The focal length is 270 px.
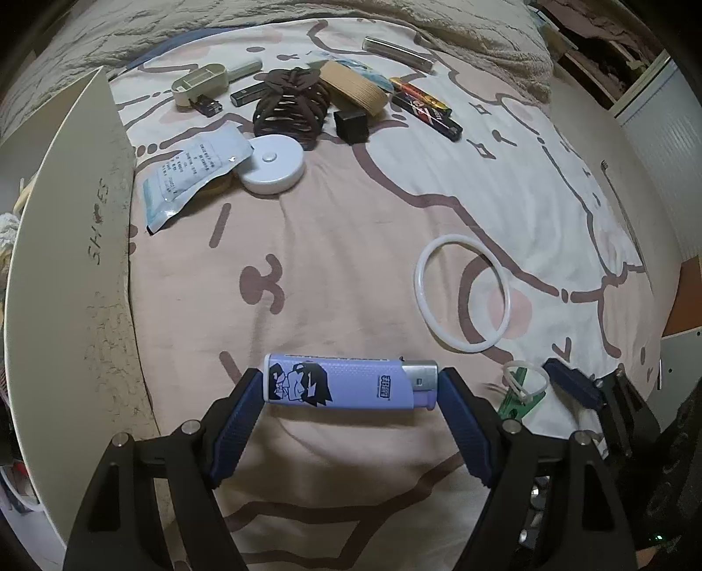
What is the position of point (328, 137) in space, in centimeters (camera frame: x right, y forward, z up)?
(-1.7, 19.6, 13.7)

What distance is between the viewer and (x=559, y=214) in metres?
0.217

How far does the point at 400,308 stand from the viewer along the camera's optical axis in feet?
0.533

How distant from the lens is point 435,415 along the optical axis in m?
0.147

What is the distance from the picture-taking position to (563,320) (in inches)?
7.05

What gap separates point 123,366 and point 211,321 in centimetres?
6.3

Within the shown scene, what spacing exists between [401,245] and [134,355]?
19.0cm

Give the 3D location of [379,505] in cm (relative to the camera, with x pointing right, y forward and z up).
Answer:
(1.8, 12.4, -11.8)

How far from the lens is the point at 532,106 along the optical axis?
299mm

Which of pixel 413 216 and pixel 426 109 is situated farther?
pixel 426 109

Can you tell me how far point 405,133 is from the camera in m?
0.208

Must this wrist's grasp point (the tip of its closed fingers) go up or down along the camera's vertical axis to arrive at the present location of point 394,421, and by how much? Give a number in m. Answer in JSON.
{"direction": "down", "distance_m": 0.034}

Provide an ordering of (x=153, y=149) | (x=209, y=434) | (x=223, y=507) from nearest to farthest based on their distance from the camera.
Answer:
(x=209, y=434), (x=223, y=507), (x=153, y=149)

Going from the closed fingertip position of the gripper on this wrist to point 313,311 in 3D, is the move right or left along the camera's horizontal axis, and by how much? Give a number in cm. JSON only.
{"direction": "left", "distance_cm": 2.0}

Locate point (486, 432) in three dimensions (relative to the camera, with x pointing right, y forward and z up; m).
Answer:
(0.044, 0.070, -0.041)

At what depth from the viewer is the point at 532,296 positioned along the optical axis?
18.3 centimetres

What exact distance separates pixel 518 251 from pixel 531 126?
25.5cm

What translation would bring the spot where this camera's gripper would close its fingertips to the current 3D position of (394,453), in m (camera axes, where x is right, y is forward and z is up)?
(0.026, 0.006, -0.052)

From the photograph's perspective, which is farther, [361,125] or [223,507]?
[361,125]

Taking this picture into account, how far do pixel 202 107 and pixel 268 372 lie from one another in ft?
0.862

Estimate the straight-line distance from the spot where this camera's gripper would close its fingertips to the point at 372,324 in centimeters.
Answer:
3.7

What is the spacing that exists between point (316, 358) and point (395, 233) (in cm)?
10.5

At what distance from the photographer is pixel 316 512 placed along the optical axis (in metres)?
0.119

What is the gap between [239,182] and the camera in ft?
0.568

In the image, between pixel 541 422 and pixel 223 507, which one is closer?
pixel 223 507

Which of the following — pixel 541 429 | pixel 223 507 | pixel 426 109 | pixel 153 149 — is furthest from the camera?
pixel 426 109

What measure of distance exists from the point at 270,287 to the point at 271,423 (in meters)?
0.078
